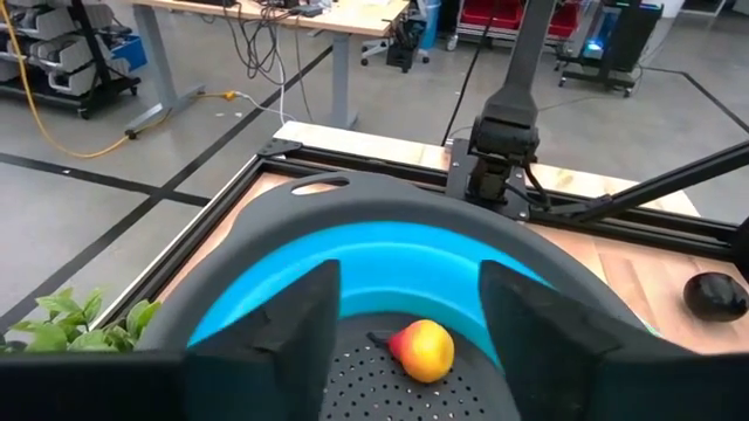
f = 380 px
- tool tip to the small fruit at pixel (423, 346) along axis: 6.7 centimeters.
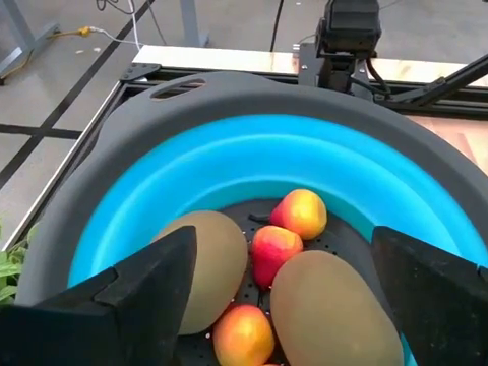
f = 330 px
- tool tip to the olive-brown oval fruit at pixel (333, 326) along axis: 1.3 centimeters.
